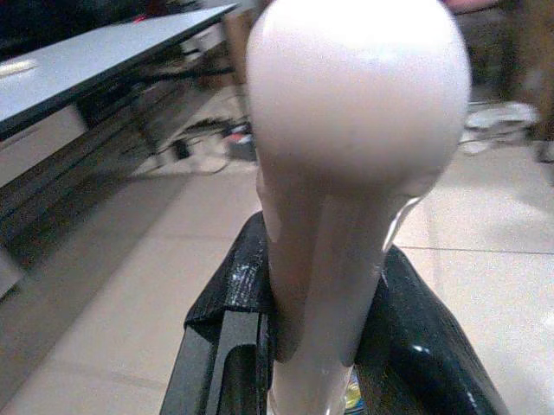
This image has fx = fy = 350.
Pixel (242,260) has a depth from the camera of 6.6 centimeters.
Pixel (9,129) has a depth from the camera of 52.7 centimeters.
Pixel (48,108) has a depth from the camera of 57.6 centimeters.
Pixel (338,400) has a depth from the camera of 9.4 centimeters.
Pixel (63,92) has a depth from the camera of 59.9 centimeters.
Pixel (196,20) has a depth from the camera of 100.5 centimeters.
